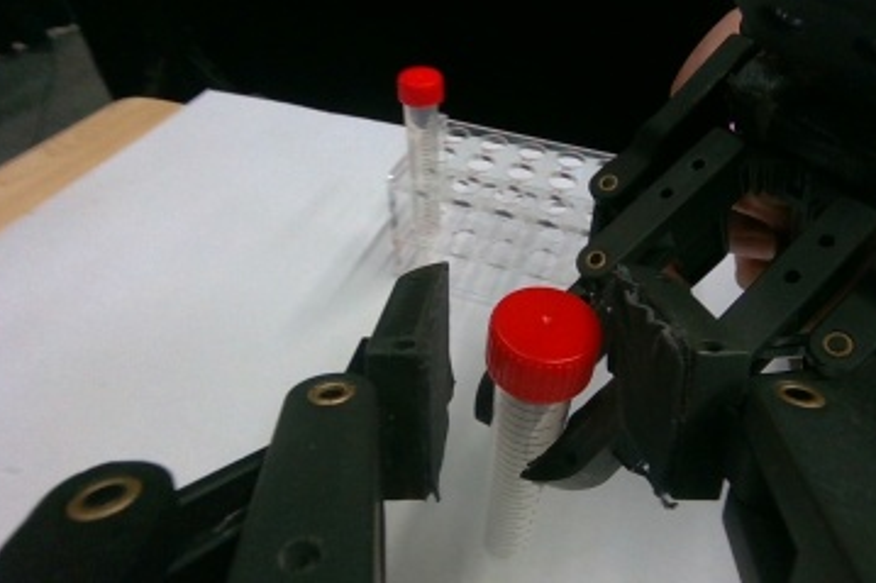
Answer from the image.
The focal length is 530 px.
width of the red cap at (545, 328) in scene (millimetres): 20
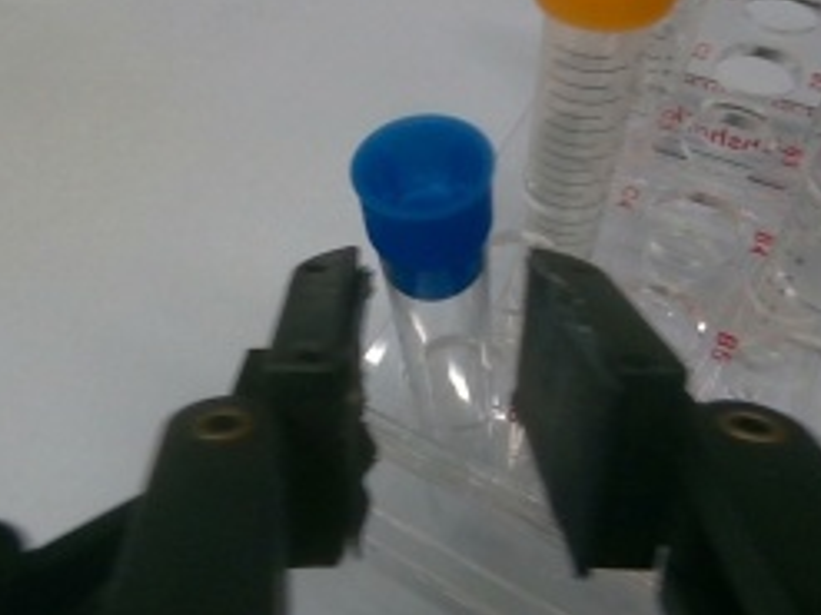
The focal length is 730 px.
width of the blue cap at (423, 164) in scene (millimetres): 14
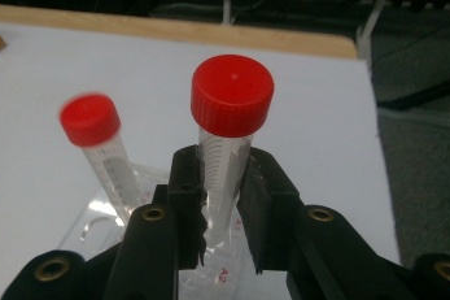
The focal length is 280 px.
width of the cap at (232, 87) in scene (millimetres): 16
